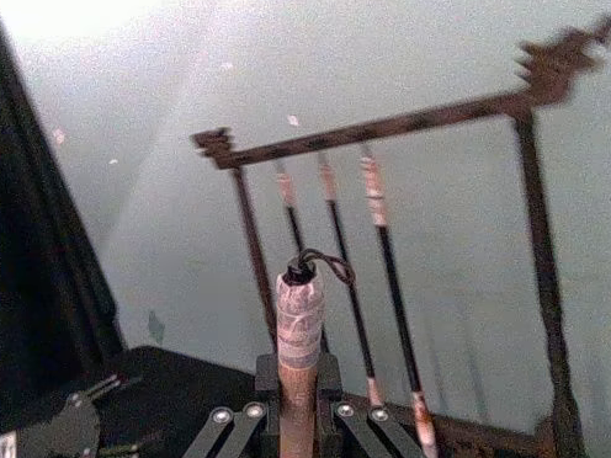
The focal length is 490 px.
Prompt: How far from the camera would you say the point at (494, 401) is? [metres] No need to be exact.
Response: 0.50

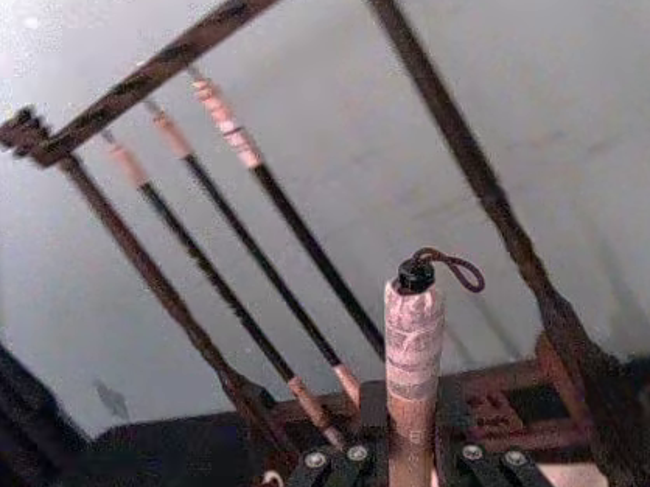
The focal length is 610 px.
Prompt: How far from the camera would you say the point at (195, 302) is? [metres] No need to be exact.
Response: 0.67

